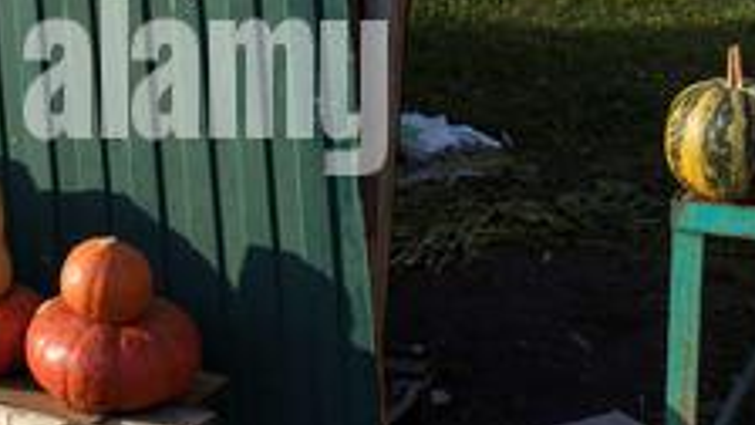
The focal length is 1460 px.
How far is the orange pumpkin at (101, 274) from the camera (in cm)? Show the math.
Edges: (58, 283), (154, 283)
True size: about 24.4 cm
Apparent size = 154 - 58 = 96 px
Distance = focal length * true size / apparent size = 1460 * 24.4 / 96 = 371.1 cm
